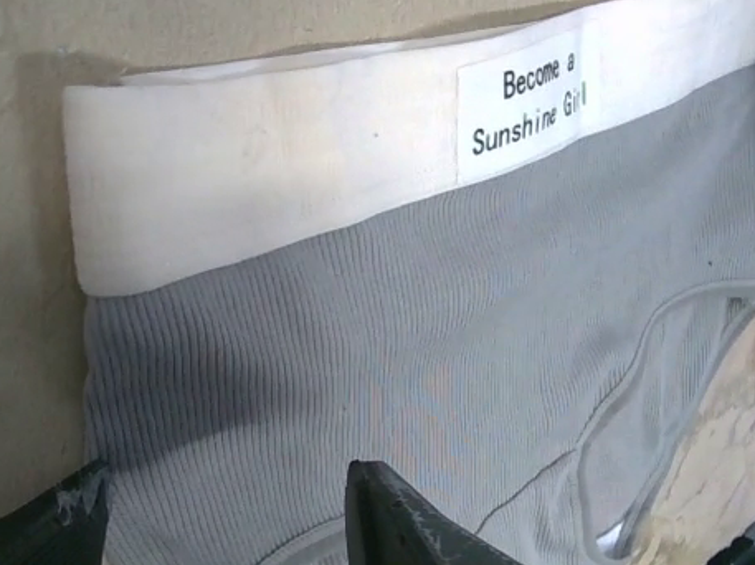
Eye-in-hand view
(1) Where in the image can you see the waistband?
Solution: (276, 170)
